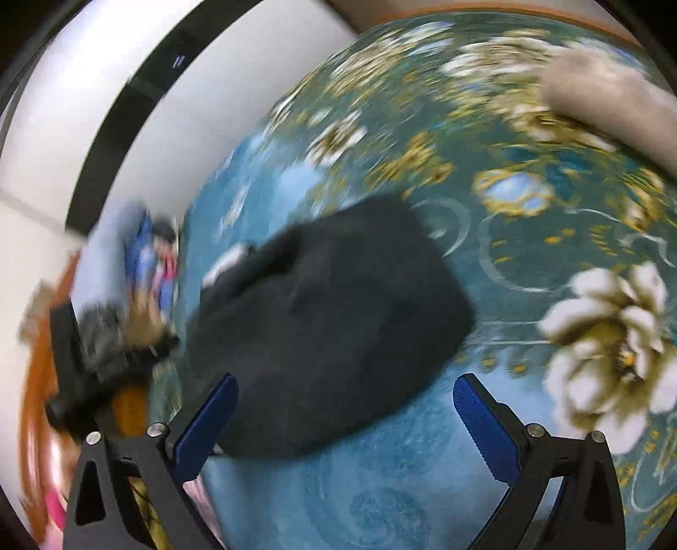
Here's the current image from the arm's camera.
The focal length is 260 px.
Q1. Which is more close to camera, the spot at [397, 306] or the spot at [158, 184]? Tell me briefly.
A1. Going with the spot at [397, 306].

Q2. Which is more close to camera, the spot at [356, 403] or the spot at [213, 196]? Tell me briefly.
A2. Going with the spot at [356, 403].

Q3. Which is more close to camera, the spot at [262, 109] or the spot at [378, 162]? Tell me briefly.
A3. Going with the spot at [378, 162].

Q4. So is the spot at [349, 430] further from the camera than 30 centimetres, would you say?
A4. No.

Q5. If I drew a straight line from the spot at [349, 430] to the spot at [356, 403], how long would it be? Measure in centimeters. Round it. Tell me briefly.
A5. Roughly 5 centimetres in a straight line.

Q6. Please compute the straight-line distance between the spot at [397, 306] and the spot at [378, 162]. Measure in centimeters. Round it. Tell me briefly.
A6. The distance is about 25 centimetres.

